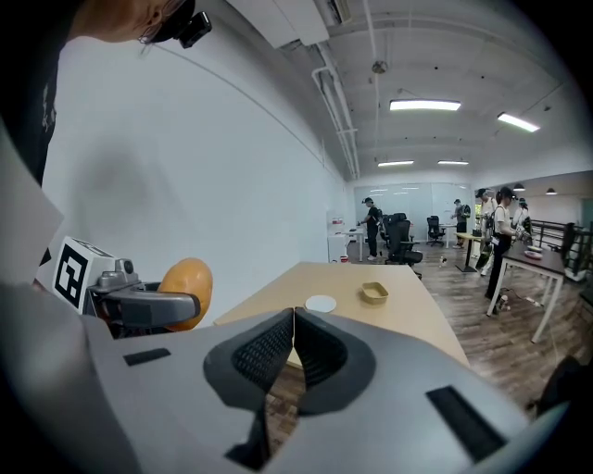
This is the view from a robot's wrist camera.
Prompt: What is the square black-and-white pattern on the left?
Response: It's a fiducial marker, the kind used for visual tracking.

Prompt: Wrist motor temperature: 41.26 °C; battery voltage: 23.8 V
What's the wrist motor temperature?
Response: The wrist motor temperature is 41.26 °C.

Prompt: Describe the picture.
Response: A fisheye view past dark gripper fingers shows a light wooden table with a white round item and a small yellowish container, a second gripper by an orange rounded object on the left, and people standing at tables in a large white room.

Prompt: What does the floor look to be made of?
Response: Wood or wood-look planks.

Prompt: camera to the spot at (x=321, y=303) distance pls
Response: Approximately 25.5 inches.

